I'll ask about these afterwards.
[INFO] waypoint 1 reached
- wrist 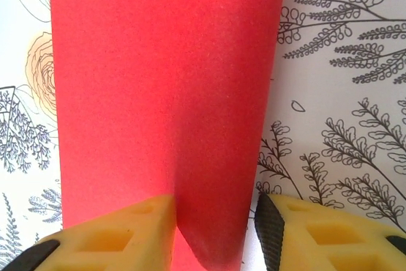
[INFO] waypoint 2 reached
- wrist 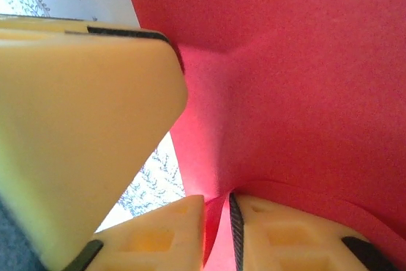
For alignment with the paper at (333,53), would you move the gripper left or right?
right
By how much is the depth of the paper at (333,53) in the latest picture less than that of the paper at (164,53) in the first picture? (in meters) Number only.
0.035
